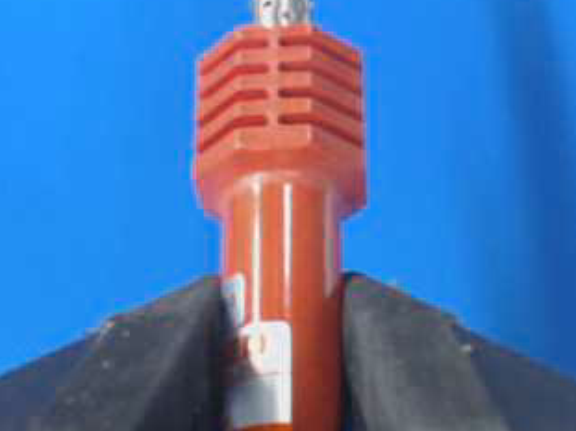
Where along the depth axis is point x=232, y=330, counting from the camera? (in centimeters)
14.9 centimetres.

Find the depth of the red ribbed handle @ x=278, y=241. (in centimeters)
15.2 centimetres.

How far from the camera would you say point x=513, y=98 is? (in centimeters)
23.6 centimetres.

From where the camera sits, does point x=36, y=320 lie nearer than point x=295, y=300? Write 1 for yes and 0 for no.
0

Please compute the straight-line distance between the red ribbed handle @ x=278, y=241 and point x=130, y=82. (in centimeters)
10.5 centimetres.

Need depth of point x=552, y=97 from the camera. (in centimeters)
23.5 centimetres.

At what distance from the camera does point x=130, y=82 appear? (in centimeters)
24.7 centimetres.

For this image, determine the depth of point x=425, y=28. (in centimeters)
24.8 centimetres.

